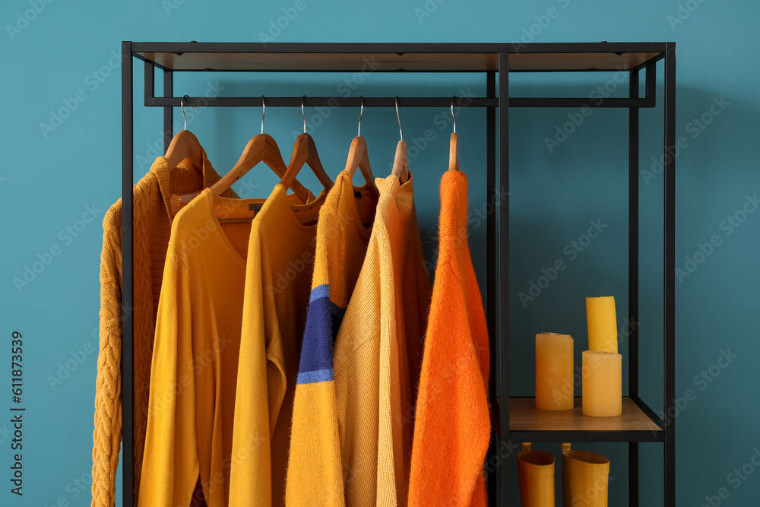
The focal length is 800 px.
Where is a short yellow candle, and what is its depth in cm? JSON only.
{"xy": [554, 372], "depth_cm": 164.0}
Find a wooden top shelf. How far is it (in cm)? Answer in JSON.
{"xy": [394, 58], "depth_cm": 160.3}
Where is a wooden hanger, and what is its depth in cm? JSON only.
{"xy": [254, 158], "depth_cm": 161.5}
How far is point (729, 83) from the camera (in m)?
1.883
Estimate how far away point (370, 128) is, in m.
1.921
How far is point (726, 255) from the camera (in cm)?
189.6
